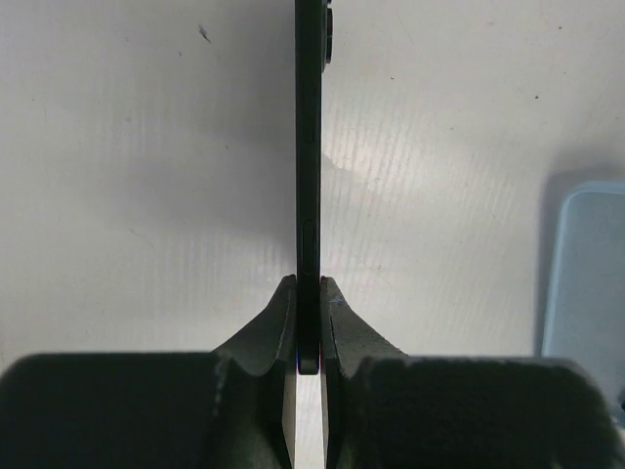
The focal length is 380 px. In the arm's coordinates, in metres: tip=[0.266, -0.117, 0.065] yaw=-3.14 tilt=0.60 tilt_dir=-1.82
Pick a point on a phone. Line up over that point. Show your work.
Phone: pixel (313, 15)
Spot straight below the gripper: (295, 244)
Error right in the image ≈ -0.003 m
Error up in the image ≈ 0.087 m
Image right, in the arm's axes = (cos(yaw), sin(yaw)) = (cos(-3.14), sin(-3.14)) = (-1.000, -0.002)
Image up, in the arm's axes = (-sin(yaw), cos(yaw)) = (0.002, -1.000)
Move = error right · image right + error up · image up = -0.003 · (-1.000, -0.002) + 0.087 · (0.002, -1.000) = (0.003, -0.087) m
New position = tip + move = (0.266, -0.117) + (0.003, -0.087) = (0.269, -0.204) m
Distance to move = √(0.003² + (-0.087)²) = 0.087 m
Lined up before the move (within 0.02 m)? 0.087 ≥ 0.02, so no
